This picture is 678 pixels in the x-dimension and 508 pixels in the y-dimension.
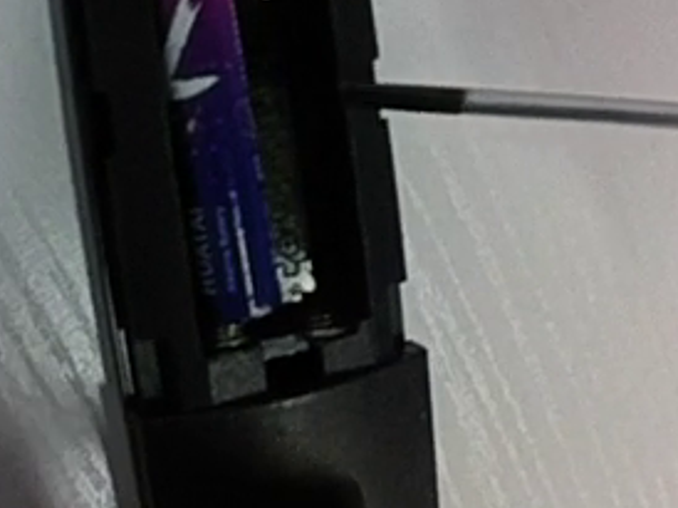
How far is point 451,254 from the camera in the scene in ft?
0.41

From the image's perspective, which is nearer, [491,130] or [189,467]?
[189,467]

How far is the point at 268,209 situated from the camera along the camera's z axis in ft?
0.32

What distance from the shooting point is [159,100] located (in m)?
0.09

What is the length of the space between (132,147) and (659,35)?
0.10 m

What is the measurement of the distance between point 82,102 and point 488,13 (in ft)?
0.21

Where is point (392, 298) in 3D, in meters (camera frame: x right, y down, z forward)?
(0.007, 0.006, 0.108)

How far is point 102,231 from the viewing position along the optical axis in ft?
0.31

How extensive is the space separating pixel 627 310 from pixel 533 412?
1.05 inches

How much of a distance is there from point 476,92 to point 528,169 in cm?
1.6

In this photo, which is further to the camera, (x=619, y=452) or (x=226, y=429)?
(x=619, y=452)

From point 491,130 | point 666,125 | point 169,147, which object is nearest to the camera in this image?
point 169,147

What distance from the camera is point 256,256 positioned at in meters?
0.10

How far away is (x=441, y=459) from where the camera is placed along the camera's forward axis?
12.7 cm

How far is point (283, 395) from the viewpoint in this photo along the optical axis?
0.10 meters

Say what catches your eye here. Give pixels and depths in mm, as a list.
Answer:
- black remote [280,454]: 100 mm
- purple battery [214,144]: 93 mm

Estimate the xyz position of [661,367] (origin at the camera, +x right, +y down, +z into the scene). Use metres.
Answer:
(0.061, 0.023, 0.153)

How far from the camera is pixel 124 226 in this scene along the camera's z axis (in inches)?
3.57
